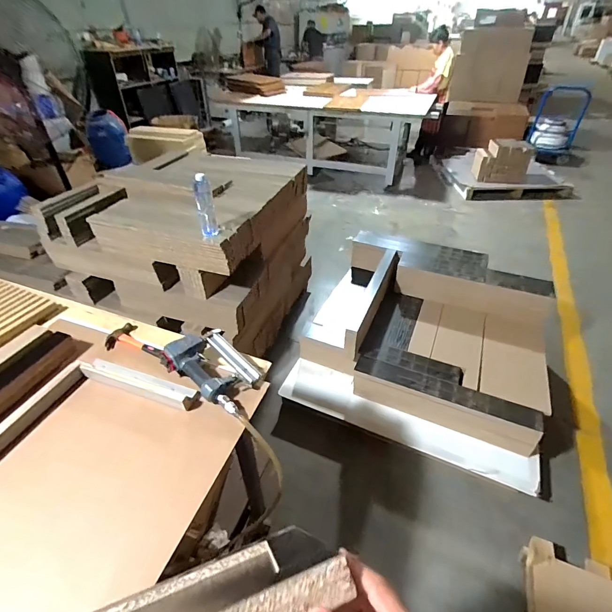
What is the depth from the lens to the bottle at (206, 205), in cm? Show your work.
Edges: (199, 173), (211, 238)
Physical span parallel to the image plane ≈ 25.5 cm
Span in pixels = √((211 - 199)² + (238 - 173)²) = 66 px
Focal length ≈ 360 px
Depth = focal length · physical span / span in pixels = 360 · 25.5 / 66 = 139.1 cm
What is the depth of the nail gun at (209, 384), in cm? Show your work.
Edges: (164, 346), (238, 411)
Physical span parallel to the image plane ≈ 25.4 cm
Span in pixels = √((238 - 164)² + (411 - 346)²) = 98 px
Depth = focal length · physical span / span in pixels = 360 · 25.4 / 98 = 93.3 cm
